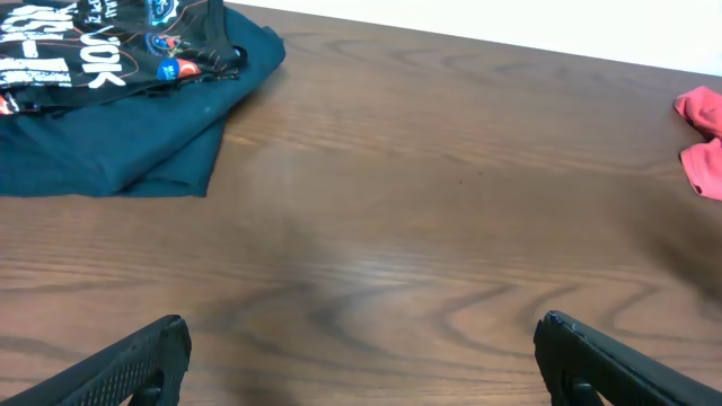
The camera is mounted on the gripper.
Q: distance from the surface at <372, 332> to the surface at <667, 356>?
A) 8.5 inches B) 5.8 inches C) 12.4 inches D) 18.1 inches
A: C
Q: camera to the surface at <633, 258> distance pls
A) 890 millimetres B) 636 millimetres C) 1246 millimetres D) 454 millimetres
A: D
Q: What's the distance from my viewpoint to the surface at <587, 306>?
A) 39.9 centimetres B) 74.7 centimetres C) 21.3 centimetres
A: A
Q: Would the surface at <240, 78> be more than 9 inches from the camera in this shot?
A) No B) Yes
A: B
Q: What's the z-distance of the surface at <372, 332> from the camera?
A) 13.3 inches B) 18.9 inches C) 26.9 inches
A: A
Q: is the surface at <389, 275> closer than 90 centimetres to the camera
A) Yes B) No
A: A
